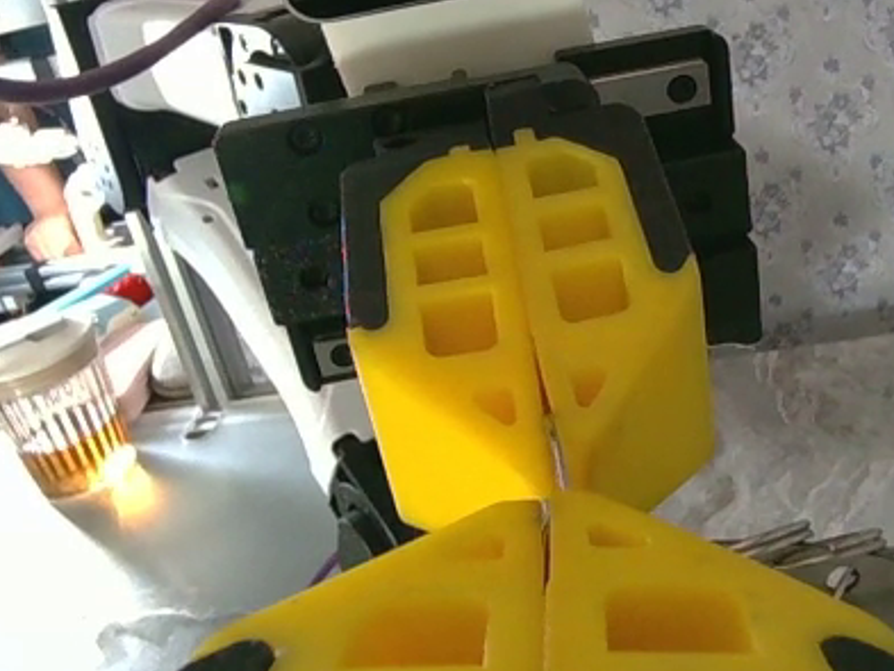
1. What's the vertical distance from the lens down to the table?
~397 mm.
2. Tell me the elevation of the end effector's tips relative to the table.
~330 mm.
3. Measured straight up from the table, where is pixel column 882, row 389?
~0 mm.
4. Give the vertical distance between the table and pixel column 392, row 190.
~350 mm.
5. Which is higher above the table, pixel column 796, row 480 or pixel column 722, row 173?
Pixel column 722, row 173.
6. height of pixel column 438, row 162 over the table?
~352 mm.
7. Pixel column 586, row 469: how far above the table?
~327 mm.
